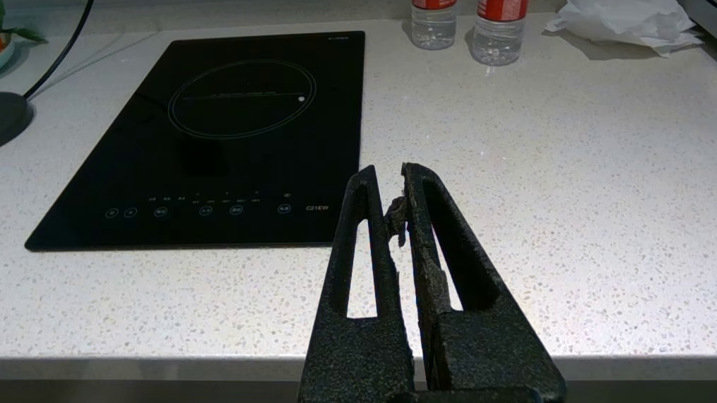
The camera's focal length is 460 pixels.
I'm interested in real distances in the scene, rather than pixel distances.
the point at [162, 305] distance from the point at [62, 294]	94 mm.
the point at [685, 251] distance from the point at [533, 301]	144 mm.
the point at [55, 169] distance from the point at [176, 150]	139 mm.
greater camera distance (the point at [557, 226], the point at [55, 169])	The point at [55, 169].
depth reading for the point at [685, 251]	375 mm.
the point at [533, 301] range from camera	353 mm.
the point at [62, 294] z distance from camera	388 mm.
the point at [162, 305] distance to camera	372 mm.
